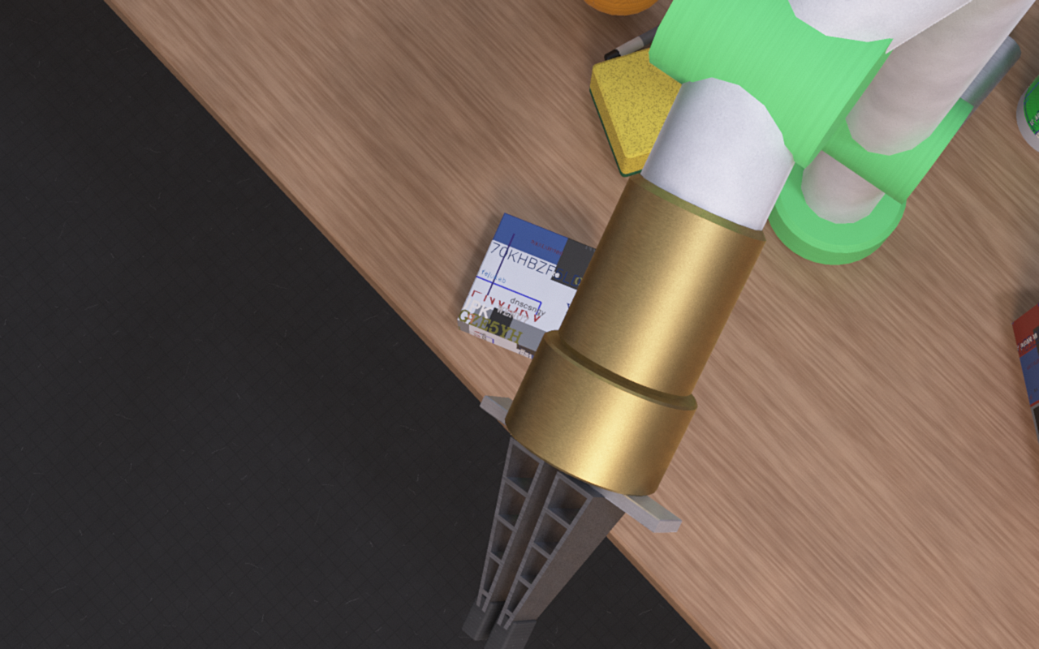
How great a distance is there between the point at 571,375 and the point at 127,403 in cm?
146.0

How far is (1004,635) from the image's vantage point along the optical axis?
3.102 feet

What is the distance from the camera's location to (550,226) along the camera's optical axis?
39.81 inches

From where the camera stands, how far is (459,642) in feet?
6.113

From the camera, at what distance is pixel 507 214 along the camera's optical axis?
0.984 metres

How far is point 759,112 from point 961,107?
336 millimetres

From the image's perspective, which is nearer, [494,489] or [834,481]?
[834,481]

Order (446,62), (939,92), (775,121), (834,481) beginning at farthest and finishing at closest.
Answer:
(446,62) → (834,481) → (939,92) → (775,121)

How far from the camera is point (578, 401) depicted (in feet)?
1.894

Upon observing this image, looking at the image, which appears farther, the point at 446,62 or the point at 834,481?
the point at 446,62

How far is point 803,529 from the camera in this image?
0.961 m

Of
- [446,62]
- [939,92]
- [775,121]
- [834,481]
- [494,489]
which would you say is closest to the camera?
[775,121]

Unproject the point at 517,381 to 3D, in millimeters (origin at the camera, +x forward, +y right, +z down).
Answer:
(983, -1, 38)

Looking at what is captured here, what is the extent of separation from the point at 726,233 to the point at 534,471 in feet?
0.464

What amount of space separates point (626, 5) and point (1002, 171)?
28.8 centimetres

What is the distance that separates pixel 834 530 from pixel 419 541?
100.3 cm

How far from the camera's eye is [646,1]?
3.320 feet

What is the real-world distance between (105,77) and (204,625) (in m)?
0.774

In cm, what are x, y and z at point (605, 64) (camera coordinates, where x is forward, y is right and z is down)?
(100.0, 5.8, -17.7)

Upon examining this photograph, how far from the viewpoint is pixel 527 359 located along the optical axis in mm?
987

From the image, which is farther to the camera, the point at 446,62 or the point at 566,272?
the point at 446,62

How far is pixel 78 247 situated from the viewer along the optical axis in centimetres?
198.8

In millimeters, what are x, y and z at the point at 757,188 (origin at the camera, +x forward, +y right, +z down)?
(567, 92, -53)
